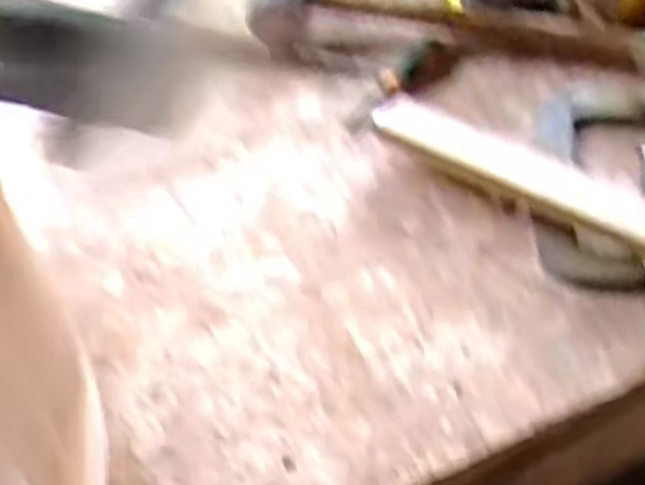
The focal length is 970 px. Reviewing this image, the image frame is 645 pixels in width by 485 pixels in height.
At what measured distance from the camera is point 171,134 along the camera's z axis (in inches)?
33.33

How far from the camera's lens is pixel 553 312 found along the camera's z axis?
74.4cm

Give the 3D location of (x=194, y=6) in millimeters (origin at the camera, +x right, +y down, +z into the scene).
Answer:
(-122, -224, 925)

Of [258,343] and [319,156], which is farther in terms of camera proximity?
[319,156]

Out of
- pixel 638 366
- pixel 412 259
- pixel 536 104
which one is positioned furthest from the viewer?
pixel 536 104

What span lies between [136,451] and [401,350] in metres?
0.21

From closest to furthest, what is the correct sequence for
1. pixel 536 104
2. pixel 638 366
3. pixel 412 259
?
pixel 638 366 → pixel 412 259 → pixel 536 104

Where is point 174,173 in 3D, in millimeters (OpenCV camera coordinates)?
(-126, -59, 829)

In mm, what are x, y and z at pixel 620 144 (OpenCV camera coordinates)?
(247, -81, 828)

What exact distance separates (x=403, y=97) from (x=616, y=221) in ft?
0.70

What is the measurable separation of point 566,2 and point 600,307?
324mm

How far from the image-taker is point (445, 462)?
0.68 metres

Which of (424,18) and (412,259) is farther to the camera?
(424,18)

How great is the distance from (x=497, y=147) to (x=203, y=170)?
24.9 cm

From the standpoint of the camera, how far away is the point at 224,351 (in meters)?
0.74

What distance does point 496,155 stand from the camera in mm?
822

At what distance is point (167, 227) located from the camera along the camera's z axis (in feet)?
2.64

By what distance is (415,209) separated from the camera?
80.9 cm

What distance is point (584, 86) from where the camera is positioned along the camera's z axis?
34.04 inches

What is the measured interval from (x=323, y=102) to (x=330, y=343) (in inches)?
9.63

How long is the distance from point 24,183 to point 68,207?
0.134 feet

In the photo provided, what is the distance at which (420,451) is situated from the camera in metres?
0.68

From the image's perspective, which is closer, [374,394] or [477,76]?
[374,394]
